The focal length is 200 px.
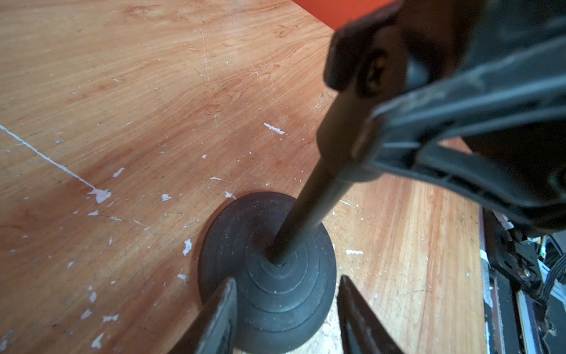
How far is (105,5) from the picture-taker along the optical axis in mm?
275

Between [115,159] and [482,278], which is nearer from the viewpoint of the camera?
[115,159]

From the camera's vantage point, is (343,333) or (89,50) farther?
(89,50)

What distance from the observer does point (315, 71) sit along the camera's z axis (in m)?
0.363

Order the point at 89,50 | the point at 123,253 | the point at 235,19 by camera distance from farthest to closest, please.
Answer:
the point at 235,19
the point at 89,50
the point at 123,253

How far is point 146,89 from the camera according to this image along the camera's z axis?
0.226 m

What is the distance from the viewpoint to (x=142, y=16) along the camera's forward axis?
28.9 centimetres

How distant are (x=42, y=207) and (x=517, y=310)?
464 mm

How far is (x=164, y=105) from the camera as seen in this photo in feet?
0.729

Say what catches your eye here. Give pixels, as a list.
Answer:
- pole (310, 208)

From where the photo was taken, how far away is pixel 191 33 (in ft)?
0.999

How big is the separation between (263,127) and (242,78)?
0.089 metres

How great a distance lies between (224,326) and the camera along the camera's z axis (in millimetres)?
78

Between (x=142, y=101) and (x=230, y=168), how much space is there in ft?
0.379

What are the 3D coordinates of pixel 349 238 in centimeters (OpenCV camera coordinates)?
(6.8, 5.8, 21.1)

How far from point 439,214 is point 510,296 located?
0.355ft

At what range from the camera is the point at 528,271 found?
255 millimetres

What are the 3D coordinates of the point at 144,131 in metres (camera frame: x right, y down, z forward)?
(-0.134, -0.041, 0.200)
